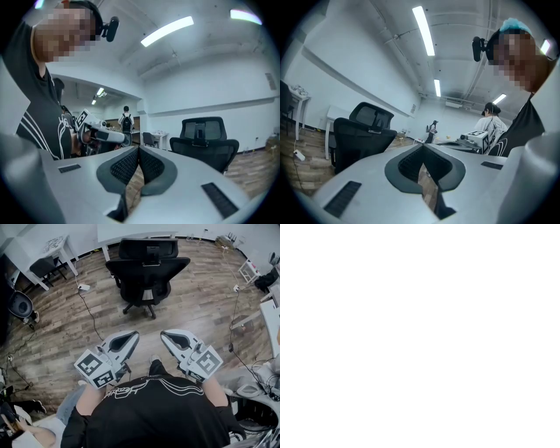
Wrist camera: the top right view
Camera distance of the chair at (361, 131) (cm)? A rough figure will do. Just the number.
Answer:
32
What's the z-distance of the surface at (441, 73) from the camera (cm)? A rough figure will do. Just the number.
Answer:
248
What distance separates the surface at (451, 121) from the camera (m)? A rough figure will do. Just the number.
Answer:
3.72
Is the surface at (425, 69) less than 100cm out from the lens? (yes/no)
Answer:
No.
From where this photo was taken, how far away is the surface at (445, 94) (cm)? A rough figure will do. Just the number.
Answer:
372
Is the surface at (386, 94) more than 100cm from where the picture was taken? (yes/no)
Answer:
Yes.
